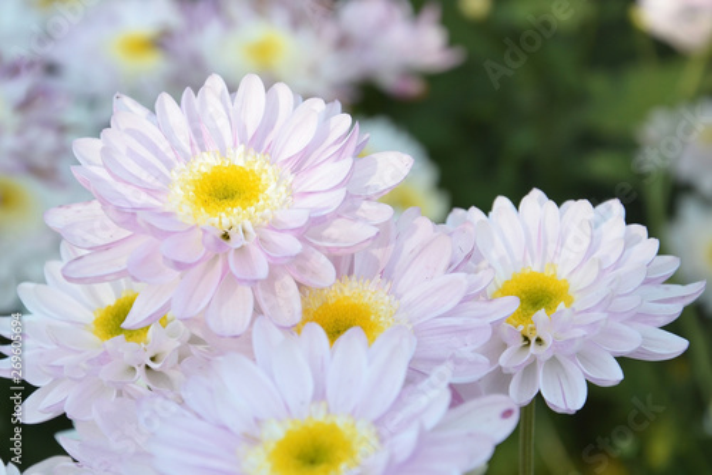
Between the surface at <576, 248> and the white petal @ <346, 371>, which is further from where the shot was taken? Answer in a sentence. The surface at <576, 248> is the farther one.
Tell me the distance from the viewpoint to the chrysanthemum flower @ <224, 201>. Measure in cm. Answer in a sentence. It's roughly 29.1 centimeters from the lens.
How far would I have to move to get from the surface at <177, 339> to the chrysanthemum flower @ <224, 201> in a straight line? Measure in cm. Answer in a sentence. I'd say 2.7 centimeters.
